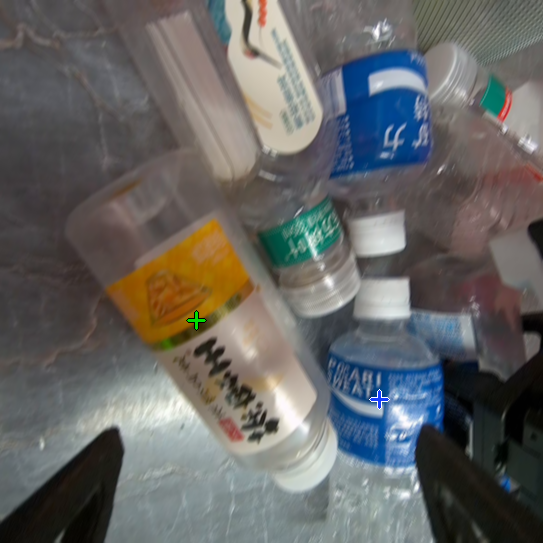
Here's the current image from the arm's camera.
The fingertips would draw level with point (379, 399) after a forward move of 4.8 centimeters.
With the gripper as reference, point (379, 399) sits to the right.
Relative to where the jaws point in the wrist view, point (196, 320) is 2.5 centimeters up.
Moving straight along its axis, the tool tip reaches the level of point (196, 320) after 2.7 centimeters.
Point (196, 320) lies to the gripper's left.
